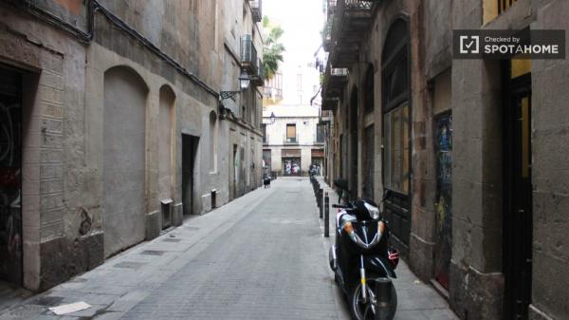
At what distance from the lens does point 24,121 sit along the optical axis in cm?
612

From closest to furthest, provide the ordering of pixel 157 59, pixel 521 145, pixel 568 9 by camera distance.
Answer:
pixel 568 9 < pixel 521 145 < pixel 157 59

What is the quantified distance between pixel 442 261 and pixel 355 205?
5.48 ft

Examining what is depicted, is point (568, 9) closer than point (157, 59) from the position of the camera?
Yes

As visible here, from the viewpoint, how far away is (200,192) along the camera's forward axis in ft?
50.3

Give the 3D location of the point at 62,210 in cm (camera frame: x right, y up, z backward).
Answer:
(-327, -74, -664)

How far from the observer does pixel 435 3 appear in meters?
6.24

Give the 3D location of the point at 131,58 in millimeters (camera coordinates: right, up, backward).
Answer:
(-3109, 2060, -9156)

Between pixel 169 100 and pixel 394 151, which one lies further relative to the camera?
pixel 169 100

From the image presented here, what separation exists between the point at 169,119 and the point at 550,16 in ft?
33.3

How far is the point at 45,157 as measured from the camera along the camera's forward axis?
244 inches

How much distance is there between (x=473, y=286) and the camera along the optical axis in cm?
475

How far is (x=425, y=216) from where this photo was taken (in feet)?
21.8

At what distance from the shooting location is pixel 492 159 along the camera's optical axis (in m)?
4.59

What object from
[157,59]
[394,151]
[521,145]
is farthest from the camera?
[157,59]

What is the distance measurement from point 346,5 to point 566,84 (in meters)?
8.73

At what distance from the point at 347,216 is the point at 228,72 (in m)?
15.8

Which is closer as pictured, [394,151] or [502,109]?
[502,109]

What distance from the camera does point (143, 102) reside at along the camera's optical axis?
10.2 m

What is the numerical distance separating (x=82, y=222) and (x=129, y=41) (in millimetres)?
3830

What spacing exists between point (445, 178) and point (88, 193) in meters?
5.57

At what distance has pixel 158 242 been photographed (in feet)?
33.0

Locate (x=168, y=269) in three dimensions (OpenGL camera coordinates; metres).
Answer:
(-1.97, -1.85, -7.67)
